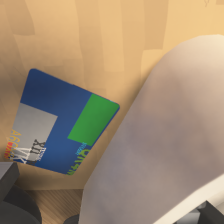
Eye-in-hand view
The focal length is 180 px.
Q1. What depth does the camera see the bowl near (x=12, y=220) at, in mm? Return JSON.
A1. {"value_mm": 195}

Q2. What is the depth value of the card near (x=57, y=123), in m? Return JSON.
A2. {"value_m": 0.122}

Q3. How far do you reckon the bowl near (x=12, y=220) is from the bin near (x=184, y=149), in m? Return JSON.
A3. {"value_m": 0.210}

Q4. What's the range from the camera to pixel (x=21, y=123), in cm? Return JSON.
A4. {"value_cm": 12.2}

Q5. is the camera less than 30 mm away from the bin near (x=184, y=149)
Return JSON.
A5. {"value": false}

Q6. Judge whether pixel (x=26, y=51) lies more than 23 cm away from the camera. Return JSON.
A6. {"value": false}

